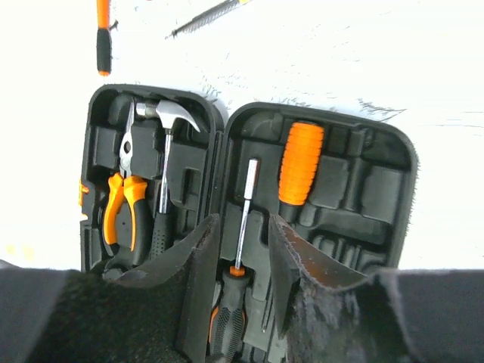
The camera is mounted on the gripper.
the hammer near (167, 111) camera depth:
263 mm
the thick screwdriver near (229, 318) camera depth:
267 mm
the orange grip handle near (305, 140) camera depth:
219 mm
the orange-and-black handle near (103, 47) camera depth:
302 mm
